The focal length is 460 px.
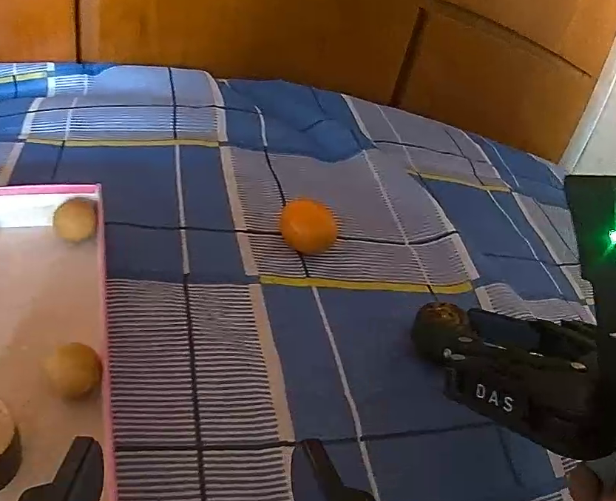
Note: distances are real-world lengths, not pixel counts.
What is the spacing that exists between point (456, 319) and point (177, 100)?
0.307 m

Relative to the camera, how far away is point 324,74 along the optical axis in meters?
0.525

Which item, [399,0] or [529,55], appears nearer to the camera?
[399,0]

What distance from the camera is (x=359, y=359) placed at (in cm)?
24.6

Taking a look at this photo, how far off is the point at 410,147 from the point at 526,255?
163 millimetres

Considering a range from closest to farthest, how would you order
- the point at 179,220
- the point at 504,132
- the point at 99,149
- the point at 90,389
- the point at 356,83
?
the point at 90,389 → the point at 179,220 → the point at 99,149 → the point at 356,83 → the point at 504,132

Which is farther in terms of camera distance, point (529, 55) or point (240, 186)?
point (529, 55)

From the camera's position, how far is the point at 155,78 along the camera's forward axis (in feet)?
1.377

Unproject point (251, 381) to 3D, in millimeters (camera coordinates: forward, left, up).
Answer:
(213, 26, -63)

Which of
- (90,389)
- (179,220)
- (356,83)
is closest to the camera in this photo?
(90,389)

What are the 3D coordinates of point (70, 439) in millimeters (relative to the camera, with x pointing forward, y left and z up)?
(157, 97, -78)

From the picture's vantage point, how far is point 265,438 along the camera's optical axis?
19.1 centimetres

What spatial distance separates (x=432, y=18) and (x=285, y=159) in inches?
12.22

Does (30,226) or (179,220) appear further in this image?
(179,220)

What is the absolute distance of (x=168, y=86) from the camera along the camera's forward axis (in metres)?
0.414

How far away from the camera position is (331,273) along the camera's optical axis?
297 mm

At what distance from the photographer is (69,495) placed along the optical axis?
0.073 meters

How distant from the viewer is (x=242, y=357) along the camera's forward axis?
0.222m

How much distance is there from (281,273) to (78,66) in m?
0.336

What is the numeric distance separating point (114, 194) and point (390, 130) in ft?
1.008

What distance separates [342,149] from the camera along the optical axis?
1.365 feet

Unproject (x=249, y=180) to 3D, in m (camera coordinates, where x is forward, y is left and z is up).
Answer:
(0.349, 0.044, 0.054)

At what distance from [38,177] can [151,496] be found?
246 millimetres
